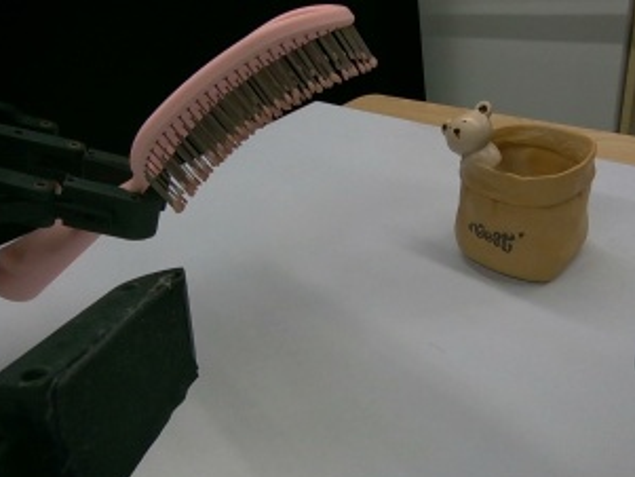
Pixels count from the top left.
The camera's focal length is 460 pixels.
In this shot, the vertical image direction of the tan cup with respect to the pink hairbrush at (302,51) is down.
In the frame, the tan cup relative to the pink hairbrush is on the right.
